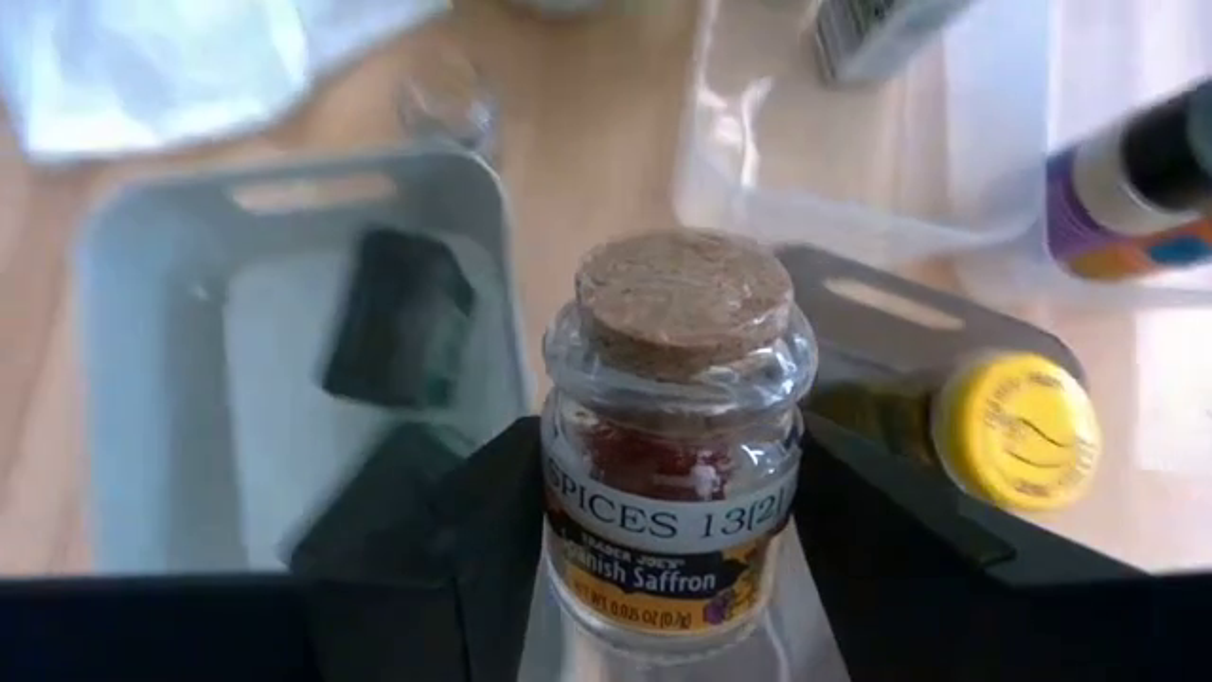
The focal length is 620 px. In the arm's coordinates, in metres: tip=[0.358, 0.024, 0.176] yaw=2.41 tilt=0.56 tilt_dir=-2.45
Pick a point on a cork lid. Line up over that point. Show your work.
Cork lid: at (682, 304)
Spot straight below the gripper: (661, 445)
Error right in the picture ≈ -0.003 m
Error up in the picture ≈ 0.018 m
Picture right, in the arm's axes = (cos(yaw), sin(yaw)) = (cos(2.41), sin(2.41)) = (-0.744, 0.668)
Picture up, in the arm's axes = (-sin(yaw), cos(yaw)) = (-0.668, -0.744)
Move = error right × picture right + error up × picture up = -0.003 × (-0.744, 0.668) + 0.018 × (-0.668, -0.744) = (-0.010, -0.015) m
New position = tip + move = (0.358, 0.024) + (-0.010, -0.015) = (0.348, 0.009) m
Length of the move = √((-0.010)² + (-0.015)²) = 0.018 m
Lined up already (within 0.02 m)? 0.018 < 0.02, so yes
